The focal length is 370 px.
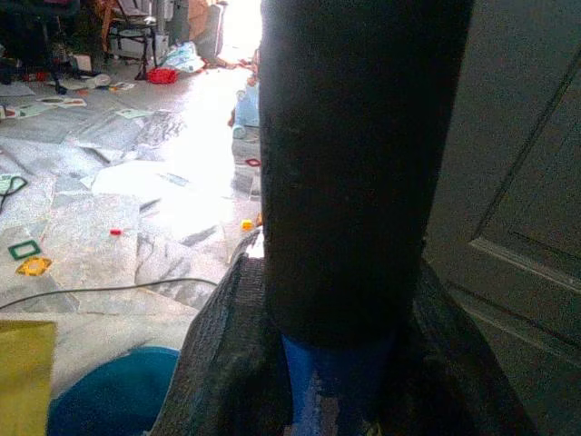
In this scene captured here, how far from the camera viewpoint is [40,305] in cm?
105.4

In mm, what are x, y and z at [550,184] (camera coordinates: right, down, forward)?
(312, -34, 442)

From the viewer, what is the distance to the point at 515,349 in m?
0.556

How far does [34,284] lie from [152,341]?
420mm

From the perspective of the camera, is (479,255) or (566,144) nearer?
(566,144)

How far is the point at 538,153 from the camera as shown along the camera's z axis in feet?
1.427

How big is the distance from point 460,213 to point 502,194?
0.058 metres

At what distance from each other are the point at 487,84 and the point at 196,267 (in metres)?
1.048

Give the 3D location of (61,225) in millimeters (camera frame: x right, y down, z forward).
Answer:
(-818, 44, 1341)

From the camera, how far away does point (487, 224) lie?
0.502m

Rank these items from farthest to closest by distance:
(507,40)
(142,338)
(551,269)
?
(142,338)
(551,269)
(507,40)

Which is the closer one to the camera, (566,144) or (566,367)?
(566,144)

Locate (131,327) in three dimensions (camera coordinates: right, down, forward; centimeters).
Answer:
(-43.9, 31.8, 103.8)

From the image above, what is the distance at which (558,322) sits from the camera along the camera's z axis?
50.5cm

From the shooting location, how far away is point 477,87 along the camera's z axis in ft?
1.443

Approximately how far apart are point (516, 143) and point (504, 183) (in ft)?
0.175

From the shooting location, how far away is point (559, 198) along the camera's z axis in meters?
0.443

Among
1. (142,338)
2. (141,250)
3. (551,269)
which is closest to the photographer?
(551,269)

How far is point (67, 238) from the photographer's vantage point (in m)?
1.293

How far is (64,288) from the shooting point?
1.115m

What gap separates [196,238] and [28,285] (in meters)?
0.526

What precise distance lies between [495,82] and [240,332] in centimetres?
47.5

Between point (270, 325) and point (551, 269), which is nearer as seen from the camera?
point (270, 325)
